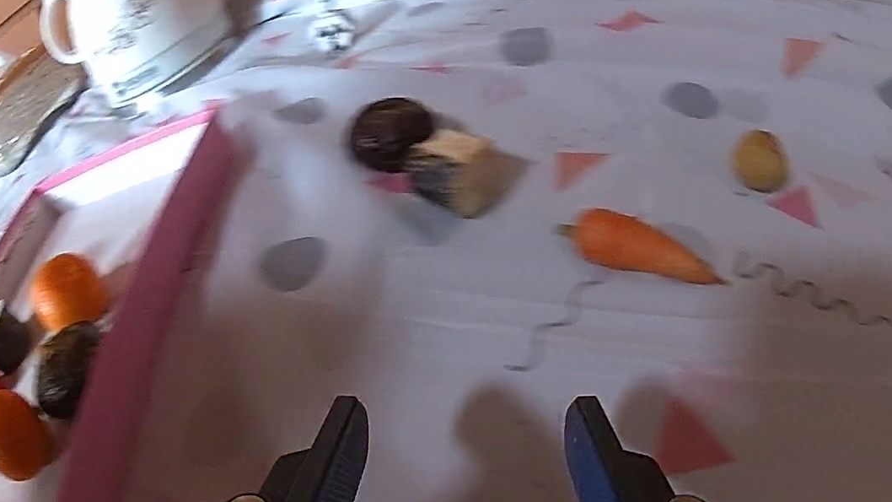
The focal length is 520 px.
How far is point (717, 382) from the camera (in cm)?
14.9
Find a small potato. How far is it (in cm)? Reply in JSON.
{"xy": [760, 158], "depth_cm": 18.9}
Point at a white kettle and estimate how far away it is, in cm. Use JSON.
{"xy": [146, 9], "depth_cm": 33.9}
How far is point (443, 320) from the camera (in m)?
0.182
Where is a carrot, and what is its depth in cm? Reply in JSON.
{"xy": [619, 241], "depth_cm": 17.6}
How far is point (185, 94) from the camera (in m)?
0.352
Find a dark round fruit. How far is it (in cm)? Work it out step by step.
Pixel: (384, 131)
Edges: (362, 164), (414, 100)
Size in the image = sqrt((414 - 362)^2 + (164 - 100)^2) = 82 px
Physical size: about 4.0 cm
Distance from the camera = focal length * physical size / size in the image = 520 * 4.0 / 82 = 25.4 cm
